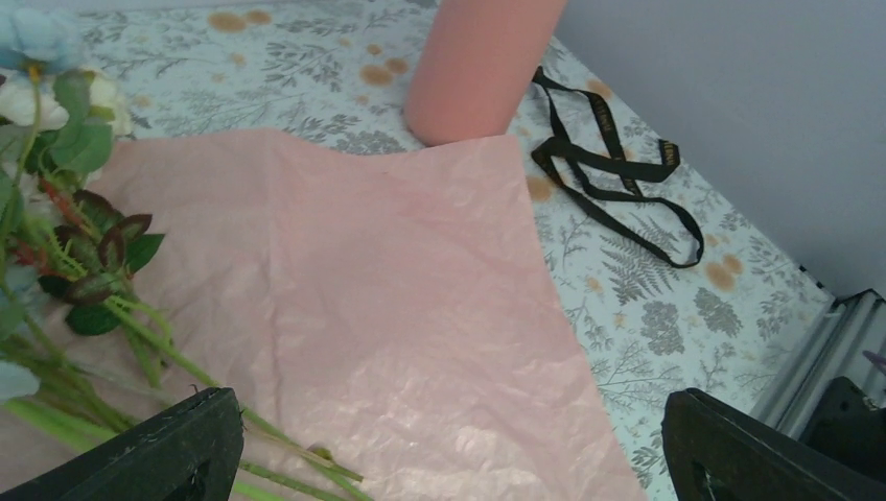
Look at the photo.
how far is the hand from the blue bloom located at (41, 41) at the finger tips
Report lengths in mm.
356 millimetres

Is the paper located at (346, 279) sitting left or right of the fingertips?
left

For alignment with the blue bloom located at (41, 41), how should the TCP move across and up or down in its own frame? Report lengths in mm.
258 millimetres to the left, 71 millimetres up

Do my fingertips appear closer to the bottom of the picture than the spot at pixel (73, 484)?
no

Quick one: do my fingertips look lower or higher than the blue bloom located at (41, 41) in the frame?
lower

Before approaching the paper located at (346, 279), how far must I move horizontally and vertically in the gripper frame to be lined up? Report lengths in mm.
89 millimetres to the left, 114 millimetres down

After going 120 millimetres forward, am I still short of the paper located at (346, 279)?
yes

